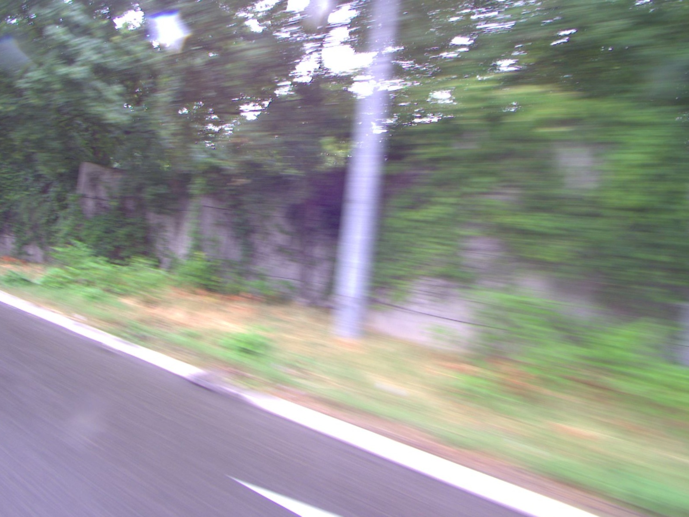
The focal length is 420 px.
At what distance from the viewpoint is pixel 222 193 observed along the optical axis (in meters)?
10.6

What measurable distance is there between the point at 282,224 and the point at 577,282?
714 cm

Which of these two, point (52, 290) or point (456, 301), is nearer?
point (456, 301)

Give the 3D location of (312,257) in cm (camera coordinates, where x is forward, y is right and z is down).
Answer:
(1069, -80, -3)

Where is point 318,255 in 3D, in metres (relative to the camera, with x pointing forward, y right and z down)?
(10.63, -0.65, -0.08)

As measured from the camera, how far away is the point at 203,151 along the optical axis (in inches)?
496

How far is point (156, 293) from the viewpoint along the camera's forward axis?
884 cm

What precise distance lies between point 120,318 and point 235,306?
2.26 meters

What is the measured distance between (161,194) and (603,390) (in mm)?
11172

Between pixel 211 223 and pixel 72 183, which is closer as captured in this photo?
pixel 211 223

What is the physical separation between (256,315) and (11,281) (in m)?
5.49

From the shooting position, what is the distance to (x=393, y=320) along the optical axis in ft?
24.1

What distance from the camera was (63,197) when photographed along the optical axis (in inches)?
575

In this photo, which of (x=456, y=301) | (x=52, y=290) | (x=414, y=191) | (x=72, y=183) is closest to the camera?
(x=456, y=301)

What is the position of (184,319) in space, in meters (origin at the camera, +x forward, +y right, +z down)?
(6.97, -2.65, 0.97)

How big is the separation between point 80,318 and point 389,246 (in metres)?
5.23

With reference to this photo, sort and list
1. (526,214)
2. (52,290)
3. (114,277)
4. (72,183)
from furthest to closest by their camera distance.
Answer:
1. (72,183)
2. (114,277)
3. (52,290)
4. (526,214)

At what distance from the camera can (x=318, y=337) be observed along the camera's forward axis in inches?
243

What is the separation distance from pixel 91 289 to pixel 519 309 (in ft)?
24.0

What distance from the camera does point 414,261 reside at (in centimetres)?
700

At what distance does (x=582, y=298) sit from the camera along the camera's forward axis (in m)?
5.96

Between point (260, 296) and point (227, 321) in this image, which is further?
point (260, 296)

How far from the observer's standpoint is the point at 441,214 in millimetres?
6599
